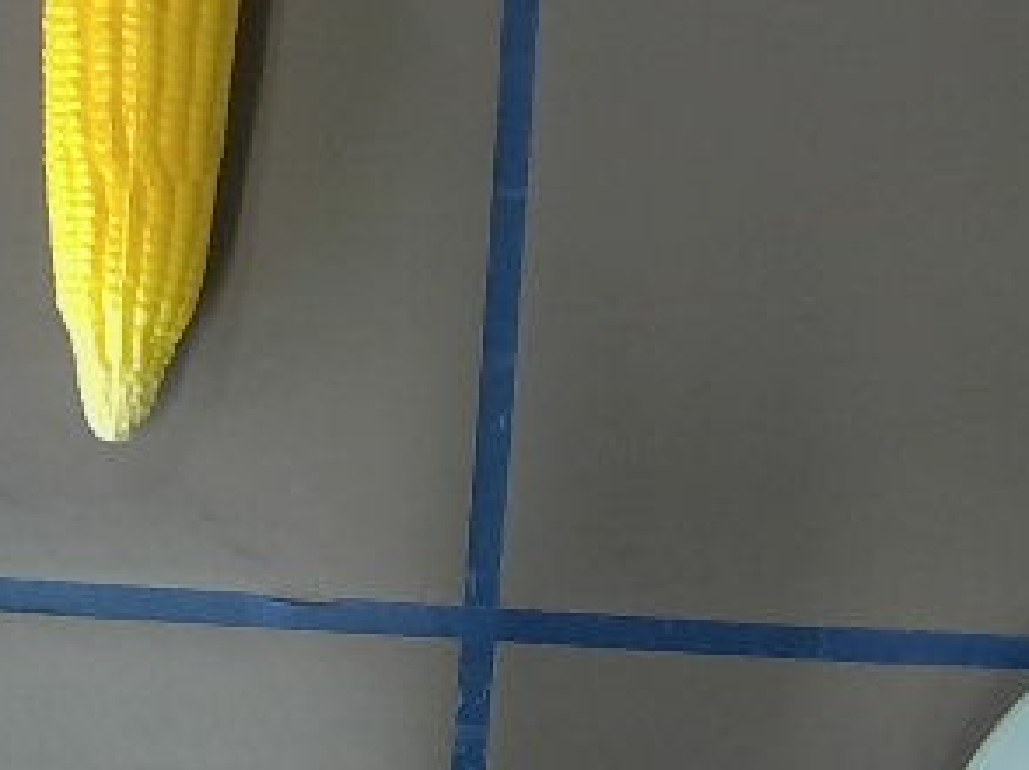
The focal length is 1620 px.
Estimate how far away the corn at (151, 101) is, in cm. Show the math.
Real size ≈ 4.6 cm
Edge pixels: (45, 96), (224, 105)
Size in the image = √((224 - 45)² + (105 - 96)²) = 179 px
Distance = focal length · real size / size in the image = 1620 · 4.6 / 179 = 41.6 cm
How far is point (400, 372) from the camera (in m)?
0.460
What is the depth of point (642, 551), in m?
0.463
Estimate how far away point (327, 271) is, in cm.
45.7
